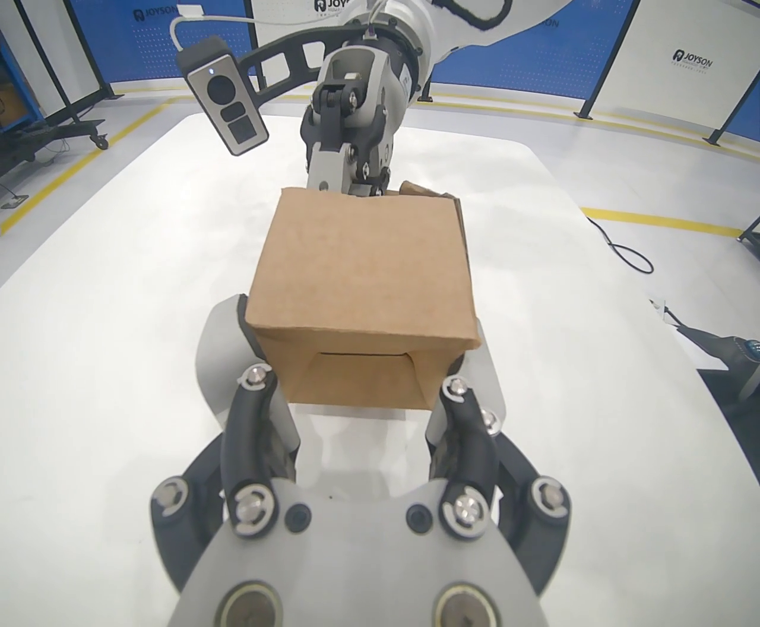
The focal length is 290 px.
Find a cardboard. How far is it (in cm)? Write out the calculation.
Pixel: (360, 312)
Endpoints: (248, 303), (471, 294)
Span in pixels = √((471 − 248)² + (303 − 294)²) = 223 px
True span ≈ 7.8 cm
Distance from the camera = focal length × true span / span in pixels = 290 × 7.8 / 223 = 10.1 cm
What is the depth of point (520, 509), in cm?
6.9
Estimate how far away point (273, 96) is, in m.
0.207
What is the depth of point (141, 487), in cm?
14.3
